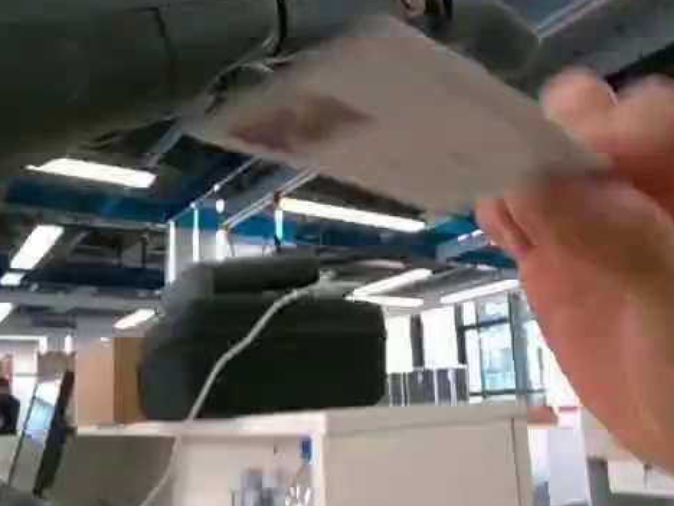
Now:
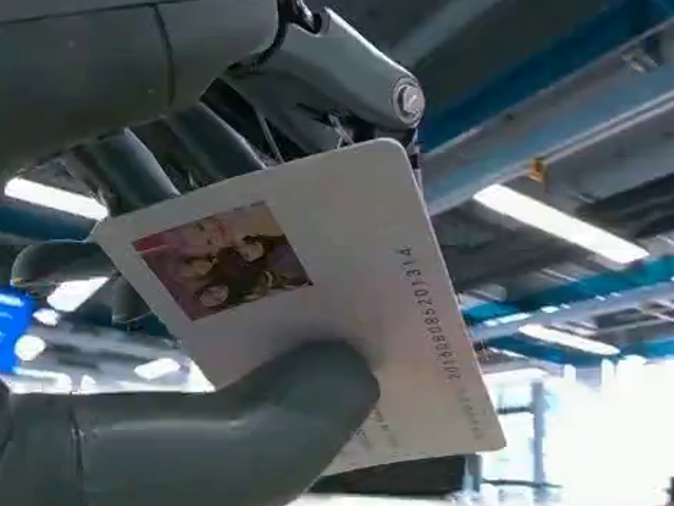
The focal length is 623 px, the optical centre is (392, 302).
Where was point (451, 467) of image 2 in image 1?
[366, 378]
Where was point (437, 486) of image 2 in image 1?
[353, 398]
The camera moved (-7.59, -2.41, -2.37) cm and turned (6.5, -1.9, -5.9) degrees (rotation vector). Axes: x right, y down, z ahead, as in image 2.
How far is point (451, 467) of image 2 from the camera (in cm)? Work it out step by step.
Same point in image 1: (366, 378)
Lens distortion: small
Without the rotation = (366, 378) rotated by (-6.5, 1.9, 5.9) degrees = (375, 449)
Disparity in x = 375 - 451 = -76 px
Pixels from centre = 375 - 392 = -17 px
Depth = (focal length * move right - pixels from centre * move ahead) / disparity = (623 * (-7.59) - (-17) * (-2.37)) / (-76) = (-4728.57 - 40.29) / (-76) = -4768.86 / (-76) = 62.7 cm
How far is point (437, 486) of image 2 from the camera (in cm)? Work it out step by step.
Same point in image 1: (353, 398)
Lens distortion: small
Without the rotation = (353, 398) rotated by (-6.5, 1.9, 5.9) degrees = (359, 468)
Disparity in x = 359 - 437 = -78 px
Pixels from centre = 359 - 392 = -33 px
Depth = (focal length * move right - pixels from centre * move ahead) / disparity = (623 * (-7.59) - (-33) * (-2.37)) / (-78) = (-4728.57 - 78.21) / (-78) = -4806.78 / (-78) = 61.6 cm
